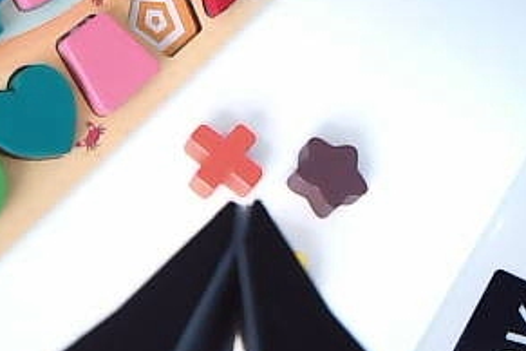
<question>What's the dark brown star block located at [328, 178]'s width? Answer in a sentence.</question>
<answer>A grasp on the dark brown star block located at [328, 178] requires a jaw opening of about 0.037 meters.</answer>
<question>If I'm looking through this camera, how far away is the dark brown star block located at [328, 178]? Answer in a sentence.</question>
<answer>In camera coordinates, the dark brown star block located at [328, 178] has a depth of 0.407 meters.</answer>
<question>The red cross block located at [223, 156] — depth? Answer in a sentence.</question>
<answer>The photo places the red cross block located at [223, 156] at a depth of 0.388 meters.</answer>
<question>For the log: distance between the dark brown star block located at [328, 178] and the red cross block located at [223, 156]? Answer in a sentence.</question>
<answer>The real-world distance between the dark brown star block located at [328, 178] and the red cross block located at [223, 156] is approximately 0.055 meters.</answer>
